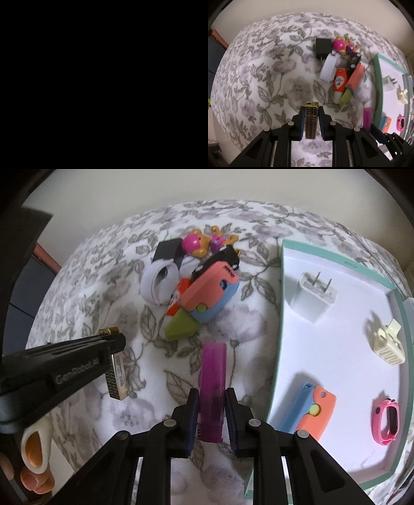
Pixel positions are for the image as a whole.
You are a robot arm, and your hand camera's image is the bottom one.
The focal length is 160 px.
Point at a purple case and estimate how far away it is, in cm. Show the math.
Position in the image: (212, 384)
Edge pixels: (199, 392), (224, 393)
Apparent span = √((224 - 199)² + (393 - 392)²) = 25 px
Physical span ≈ 1.9 cm
Depth = focal length · physical span / apparent span = 160 · 1.9 / 25 = 12.2 cm
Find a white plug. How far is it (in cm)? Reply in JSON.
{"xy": [317, 297], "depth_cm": 11.5}
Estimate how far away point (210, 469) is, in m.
0.132
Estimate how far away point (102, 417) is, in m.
0.171
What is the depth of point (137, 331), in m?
0.195
